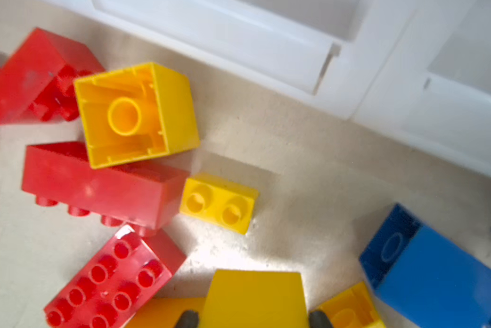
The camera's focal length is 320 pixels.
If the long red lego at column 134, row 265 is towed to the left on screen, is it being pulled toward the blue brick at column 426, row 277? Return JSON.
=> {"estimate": "no"}
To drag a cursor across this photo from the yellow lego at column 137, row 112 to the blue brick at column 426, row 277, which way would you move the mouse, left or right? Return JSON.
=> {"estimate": "right"}
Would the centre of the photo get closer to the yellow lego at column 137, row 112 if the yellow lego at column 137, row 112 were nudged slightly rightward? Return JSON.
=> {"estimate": "yes"}
